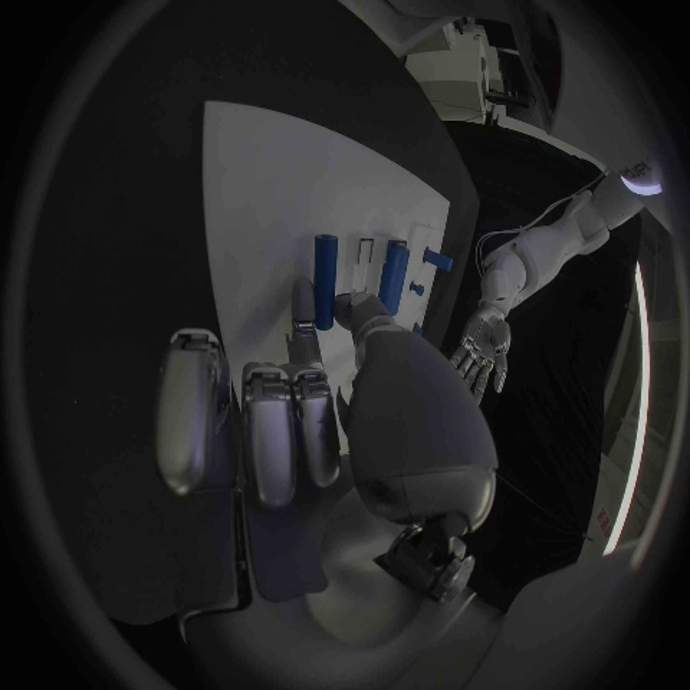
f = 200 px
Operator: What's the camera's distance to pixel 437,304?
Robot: Approximately 46.0 cm.
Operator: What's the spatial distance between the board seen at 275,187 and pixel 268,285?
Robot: Approximately 5.2 cm.
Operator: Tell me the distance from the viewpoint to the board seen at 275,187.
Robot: Approximately 10.1 cm.
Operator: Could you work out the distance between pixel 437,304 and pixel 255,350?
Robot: Approximately 46.1 cm.
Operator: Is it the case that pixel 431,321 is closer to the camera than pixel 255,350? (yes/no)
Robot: No.
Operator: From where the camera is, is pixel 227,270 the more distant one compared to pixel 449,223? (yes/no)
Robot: No.
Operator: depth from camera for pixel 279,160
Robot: Approximately 9.5 cm.
